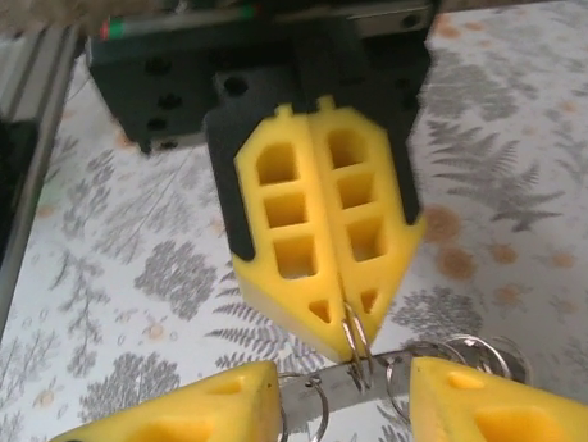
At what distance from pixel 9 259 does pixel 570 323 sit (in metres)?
0.417

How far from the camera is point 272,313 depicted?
132 millimetres

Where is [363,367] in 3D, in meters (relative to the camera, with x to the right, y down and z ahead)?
(0.017, 0.036, 0.126)

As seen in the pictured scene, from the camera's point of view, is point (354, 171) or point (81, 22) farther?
point (81, 22)

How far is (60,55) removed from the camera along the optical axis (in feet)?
2.032

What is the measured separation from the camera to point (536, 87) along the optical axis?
20.32 inches

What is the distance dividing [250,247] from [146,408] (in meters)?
0.053

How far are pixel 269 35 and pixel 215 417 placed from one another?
0.315ft

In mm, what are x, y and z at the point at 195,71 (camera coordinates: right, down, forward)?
(-26, -40, 134)

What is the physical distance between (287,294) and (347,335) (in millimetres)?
18

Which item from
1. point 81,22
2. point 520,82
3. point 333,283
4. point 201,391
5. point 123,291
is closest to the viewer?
point 201,391

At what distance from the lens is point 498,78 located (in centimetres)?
53.2

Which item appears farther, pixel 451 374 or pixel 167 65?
pixel 167 65

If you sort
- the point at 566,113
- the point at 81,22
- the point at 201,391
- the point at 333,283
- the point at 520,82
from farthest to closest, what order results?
1. the point at 81,22
2. the point at 520,82
3. the point at 566,113
4. the point at 333,283
5. the point at 201,391

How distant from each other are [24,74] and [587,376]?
0.630 m

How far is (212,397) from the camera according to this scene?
0.078 metres

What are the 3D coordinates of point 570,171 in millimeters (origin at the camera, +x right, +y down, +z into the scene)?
(249, -45, 426)

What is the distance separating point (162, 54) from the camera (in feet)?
0.417

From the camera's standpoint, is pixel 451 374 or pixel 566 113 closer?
pixel 451 374

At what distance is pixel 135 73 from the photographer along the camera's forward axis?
0.130 meters

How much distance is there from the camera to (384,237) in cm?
13.0

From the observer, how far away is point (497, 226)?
39.2 cm

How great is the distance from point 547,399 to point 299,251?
0.072 m
